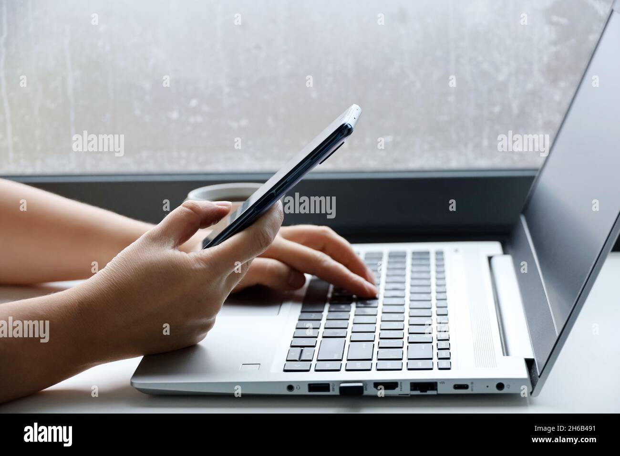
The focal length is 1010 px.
Of the white mug at (224,195) and the black smartphone at (289,175), the shallower in depth is the black smartphone.
Judging by eye, the spot at (86,39) is 39.6 inches from the camera.
Taking depth into account, the white mug at (224,195) and the laptop keyboard at (377,319) are 7.8 inches apart.
From where the picture was taken, the laptop keyboard at (377,319) is about 29.4 inches away.
As the crow flies, the spot at (305,92) to the black smartphone at (289,175) is 14.6 inches.
The segment joining the spot at (432,102) and the spot at (86,39) has a length of 13.7 inches.
From the camera's viewpoint, the closer of the spot at (376,377) and the spot at (432,102) is the spot at (376,377).
